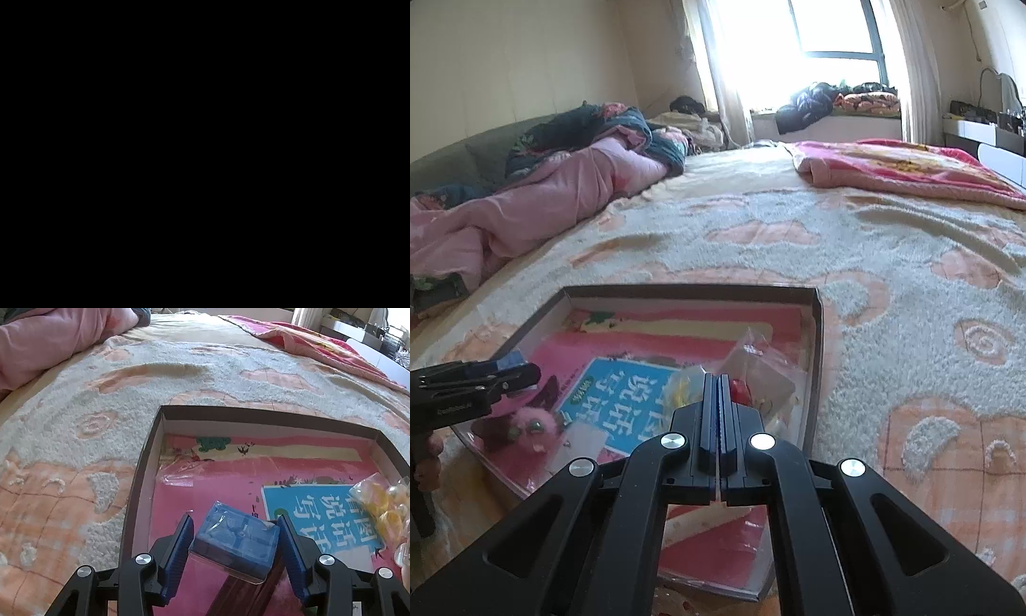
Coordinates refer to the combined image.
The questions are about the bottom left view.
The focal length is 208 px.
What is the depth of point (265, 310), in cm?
201.7
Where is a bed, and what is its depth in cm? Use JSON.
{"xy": [66, 443], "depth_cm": 19.5}
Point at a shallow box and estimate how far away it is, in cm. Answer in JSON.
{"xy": [146, 457], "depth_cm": 15.2}
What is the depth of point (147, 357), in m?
0.400
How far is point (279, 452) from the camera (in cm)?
22.5
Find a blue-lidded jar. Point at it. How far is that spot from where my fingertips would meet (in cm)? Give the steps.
Where the fingertips would meet: pixel (233, 524), depth ~ 13.1 cm
Blue-lidded jar: pixel (234, 558), depth ~ 9.4 cm
Ahead = object depth - fingertip depth = 9.4 - 13.1 = -3.7 cm
Right of the fingertips ~ 0.1 cm
Down from the fingertips ~ 0.8 cm
Total distance = sqrt(ahead**2 + right**2 + down**2) = sqrt((-3.7)**2 + 0.1**2 + 0.8**2) = 3.8 cm
